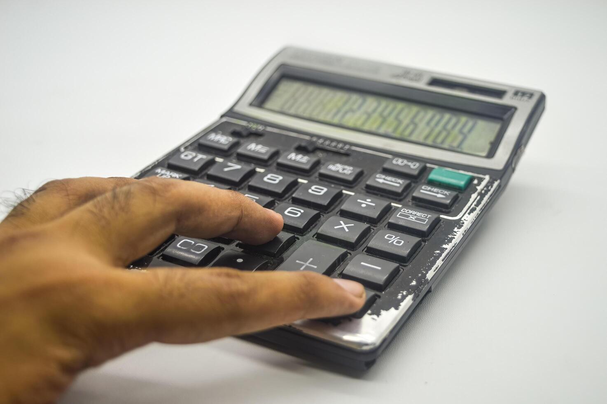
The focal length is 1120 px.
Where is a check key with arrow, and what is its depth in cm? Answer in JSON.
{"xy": [388, 184], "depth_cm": 46.4}
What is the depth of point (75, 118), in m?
0.589
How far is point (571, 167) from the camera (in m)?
0.535
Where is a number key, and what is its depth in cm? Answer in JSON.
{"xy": [317, 196], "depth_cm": 45.8}
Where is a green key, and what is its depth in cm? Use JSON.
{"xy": [449, 179], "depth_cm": 46.6}
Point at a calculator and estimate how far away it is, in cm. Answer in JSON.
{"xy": [354, 184], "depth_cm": 47.2}
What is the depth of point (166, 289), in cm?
35.8
